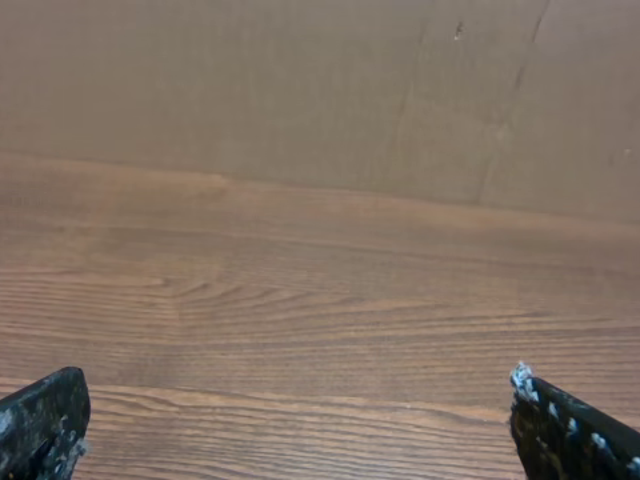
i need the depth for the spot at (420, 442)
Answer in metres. Maybe 0.287 m.
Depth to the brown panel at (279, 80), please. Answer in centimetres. Estimated at 56.2 cm.
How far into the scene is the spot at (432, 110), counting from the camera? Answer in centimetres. Around 59.5 cm.
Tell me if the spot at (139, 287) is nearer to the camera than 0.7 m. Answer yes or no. Yes
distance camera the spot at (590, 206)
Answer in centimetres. Estimated at 68.3 cm.
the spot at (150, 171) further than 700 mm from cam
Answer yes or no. No
